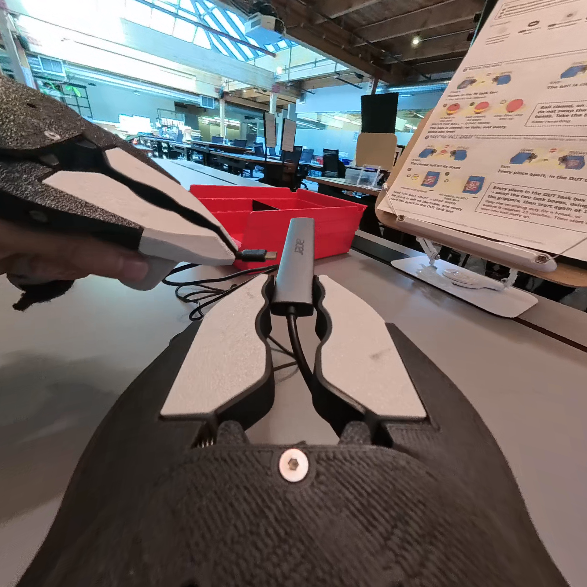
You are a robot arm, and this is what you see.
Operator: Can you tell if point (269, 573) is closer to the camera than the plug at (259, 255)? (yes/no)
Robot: Yes.
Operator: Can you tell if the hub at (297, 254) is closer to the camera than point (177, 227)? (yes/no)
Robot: No.
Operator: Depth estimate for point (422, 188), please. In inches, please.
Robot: 16.4
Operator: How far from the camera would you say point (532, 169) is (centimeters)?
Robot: 33.4
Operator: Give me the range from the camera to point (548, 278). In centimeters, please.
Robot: 30.8
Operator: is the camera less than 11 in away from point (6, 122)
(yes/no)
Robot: Yes.
